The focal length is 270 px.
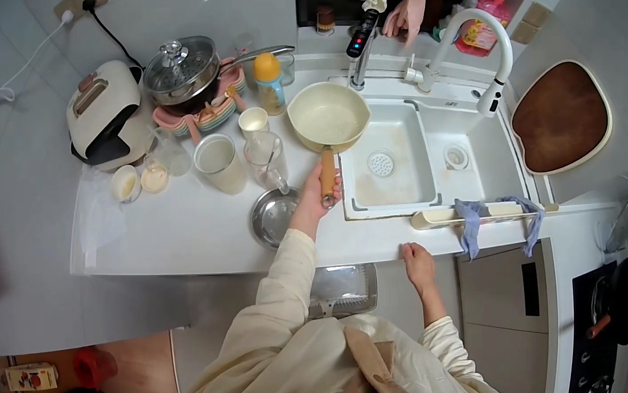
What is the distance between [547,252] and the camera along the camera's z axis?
1.992 ft

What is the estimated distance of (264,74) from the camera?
1.836ft

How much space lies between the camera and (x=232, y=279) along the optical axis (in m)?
1.417

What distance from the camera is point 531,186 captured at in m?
0.656

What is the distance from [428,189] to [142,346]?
5.063 ft

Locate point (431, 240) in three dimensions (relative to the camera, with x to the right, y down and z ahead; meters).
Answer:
(0.280, 0.101, 0.599)

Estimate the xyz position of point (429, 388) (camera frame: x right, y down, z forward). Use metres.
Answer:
(0.128, 0.210, 0.226)

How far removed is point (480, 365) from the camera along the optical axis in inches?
43.31

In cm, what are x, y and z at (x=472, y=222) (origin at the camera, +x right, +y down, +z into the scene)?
(36.4, 5.3, 54.7)

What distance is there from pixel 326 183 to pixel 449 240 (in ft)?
1.118

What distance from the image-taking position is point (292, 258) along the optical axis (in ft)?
1.428

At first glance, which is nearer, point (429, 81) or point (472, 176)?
point (429, 81)

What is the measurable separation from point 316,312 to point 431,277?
316 millimetres

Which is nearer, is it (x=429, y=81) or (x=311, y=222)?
(x=311, y=222)

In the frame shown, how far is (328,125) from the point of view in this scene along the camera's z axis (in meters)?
0.697

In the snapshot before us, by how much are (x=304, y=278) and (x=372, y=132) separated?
553 millimetres

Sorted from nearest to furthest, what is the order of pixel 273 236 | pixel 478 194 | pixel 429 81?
pixel 273 236, pixel 429 81, pixel 478 194

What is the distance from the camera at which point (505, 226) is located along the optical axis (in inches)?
24.41

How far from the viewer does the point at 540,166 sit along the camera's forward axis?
24.37 inches

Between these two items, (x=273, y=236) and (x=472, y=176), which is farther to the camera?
(x=472, y=176)

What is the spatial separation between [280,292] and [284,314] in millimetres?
36

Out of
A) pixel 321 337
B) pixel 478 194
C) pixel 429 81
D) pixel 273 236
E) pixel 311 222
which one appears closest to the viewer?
pixel 321 337

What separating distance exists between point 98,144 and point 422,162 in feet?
2.960
